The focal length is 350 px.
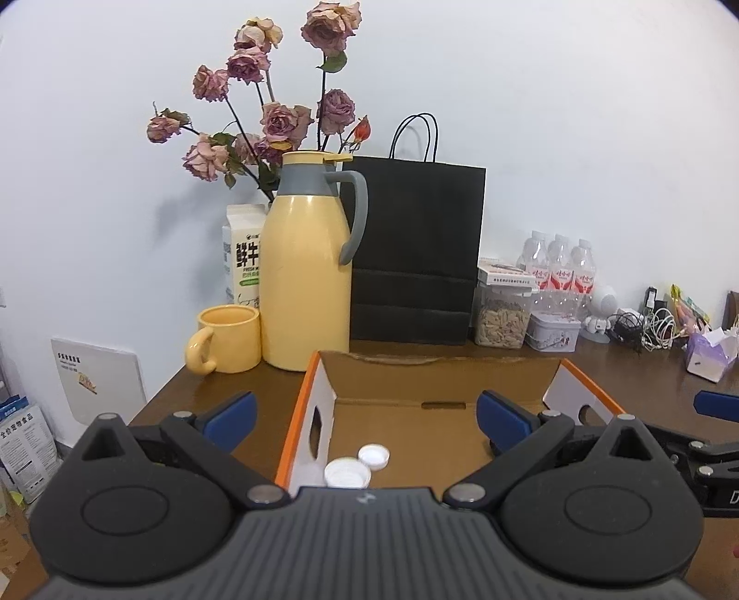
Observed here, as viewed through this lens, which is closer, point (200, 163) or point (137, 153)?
point (200, 163)

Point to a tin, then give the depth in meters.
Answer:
(552, 330), 0.601 meters

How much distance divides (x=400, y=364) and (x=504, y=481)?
34.5cm

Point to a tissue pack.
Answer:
[711,353]

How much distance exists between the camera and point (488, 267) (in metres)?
0.593

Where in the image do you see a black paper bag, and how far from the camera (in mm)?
(416,249), 591 mm

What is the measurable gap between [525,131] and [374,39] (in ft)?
1.239

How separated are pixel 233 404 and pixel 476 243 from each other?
53.7 centimetres

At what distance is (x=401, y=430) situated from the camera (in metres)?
0.372

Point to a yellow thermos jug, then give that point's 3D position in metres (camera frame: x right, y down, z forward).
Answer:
(307, 273), at (-0.080, -0.048, 0.455)

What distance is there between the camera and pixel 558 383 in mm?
405

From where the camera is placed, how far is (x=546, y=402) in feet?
1.369

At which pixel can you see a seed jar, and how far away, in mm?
[504,319], 602 mm

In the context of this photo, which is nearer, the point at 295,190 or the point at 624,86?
the point at 295,190

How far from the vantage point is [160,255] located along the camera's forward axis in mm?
710

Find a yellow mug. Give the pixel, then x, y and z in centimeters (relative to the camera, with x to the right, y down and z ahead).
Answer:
[229, 339], at (-19.2, 4.3, 45.2)

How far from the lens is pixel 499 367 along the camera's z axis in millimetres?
411

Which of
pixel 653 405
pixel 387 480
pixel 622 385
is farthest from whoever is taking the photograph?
pixel 622 385

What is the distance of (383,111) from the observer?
0.616 metres

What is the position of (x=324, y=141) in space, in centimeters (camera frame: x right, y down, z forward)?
(-7.0, -26.7, 50.1)

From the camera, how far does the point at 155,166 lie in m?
0.648

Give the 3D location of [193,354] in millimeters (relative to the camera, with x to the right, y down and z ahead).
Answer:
(-227, 59, 406)

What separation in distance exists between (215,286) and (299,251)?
0.382 metres
